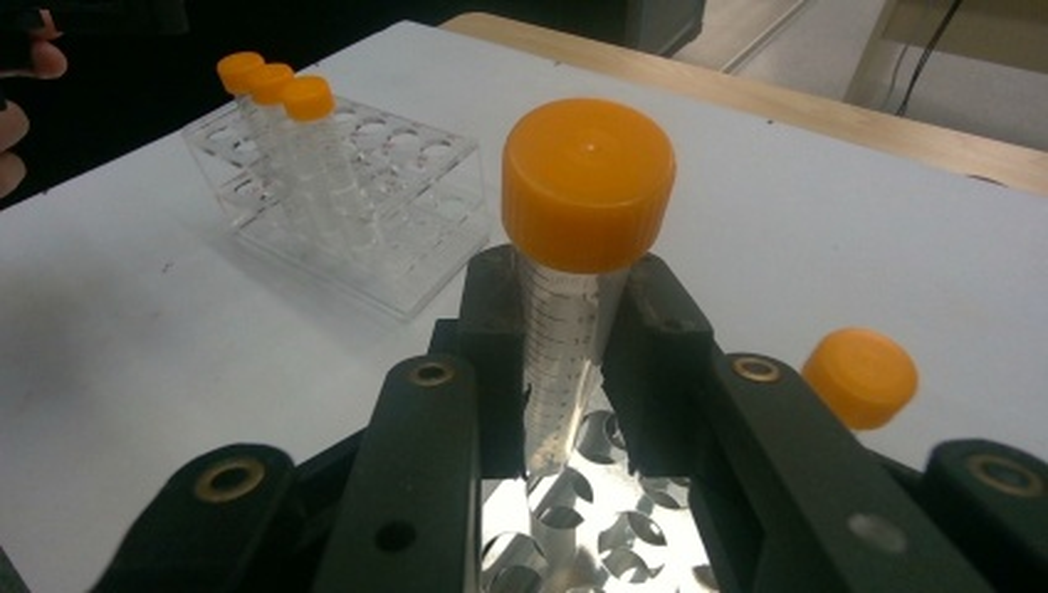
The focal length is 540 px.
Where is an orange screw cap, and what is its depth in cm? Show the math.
Pixel: (307, 97)
Edge pixels: (297, 79), (318, 121)
Size in the image = √((318 − 297)² + (121 − 79)²) = 47 px
True size ≈ 2.0 cm
Depth = focal length × true size / size in the image = 540 × 2.0 / 47 = 23.0 cm
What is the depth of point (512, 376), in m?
0.08
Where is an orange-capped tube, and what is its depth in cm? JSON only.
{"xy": [587, 154], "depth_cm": 6.9}
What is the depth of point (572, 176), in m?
0.07
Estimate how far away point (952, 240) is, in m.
0.32
